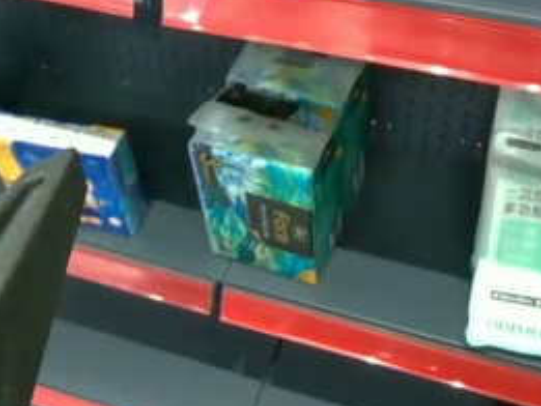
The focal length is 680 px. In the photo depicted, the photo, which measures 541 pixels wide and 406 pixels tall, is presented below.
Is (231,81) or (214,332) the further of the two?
(214,332)

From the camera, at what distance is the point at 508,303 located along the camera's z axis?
2.210 feet

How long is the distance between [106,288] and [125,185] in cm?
42.9

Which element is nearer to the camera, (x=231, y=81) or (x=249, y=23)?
(x=249, y=23)

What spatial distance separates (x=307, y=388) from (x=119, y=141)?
19.79 inches

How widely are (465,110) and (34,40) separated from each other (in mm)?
583

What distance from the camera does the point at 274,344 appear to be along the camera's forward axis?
106.1 cm

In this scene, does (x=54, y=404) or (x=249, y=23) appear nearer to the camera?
(x=249, y=23)

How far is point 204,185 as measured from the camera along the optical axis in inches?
27.08

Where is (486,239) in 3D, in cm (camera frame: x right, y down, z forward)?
(22.5, 3.8, 69.5)

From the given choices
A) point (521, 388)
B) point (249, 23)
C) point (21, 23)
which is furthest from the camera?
point (21, 23)

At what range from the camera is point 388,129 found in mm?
858

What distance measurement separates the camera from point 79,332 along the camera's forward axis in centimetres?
107.3

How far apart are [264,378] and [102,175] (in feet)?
1.495

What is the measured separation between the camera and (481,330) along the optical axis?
0.671 metres

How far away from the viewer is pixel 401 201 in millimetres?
814

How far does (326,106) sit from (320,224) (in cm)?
12.0

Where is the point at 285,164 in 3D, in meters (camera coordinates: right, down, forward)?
(0.015, -0.035, 0.626)

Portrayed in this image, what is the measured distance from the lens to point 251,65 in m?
0.702

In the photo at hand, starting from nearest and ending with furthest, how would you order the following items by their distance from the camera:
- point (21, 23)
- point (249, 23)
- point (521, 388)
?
1. point (249, 23)
2. point (521, 388)
3. point (21, 23)

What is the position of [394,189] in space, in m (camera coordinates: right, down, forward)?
(0.154, -0.016, 0.827)

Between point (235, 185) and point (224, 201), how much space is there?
0.108ft

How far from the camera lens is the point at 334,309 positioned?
72.0 centimetres
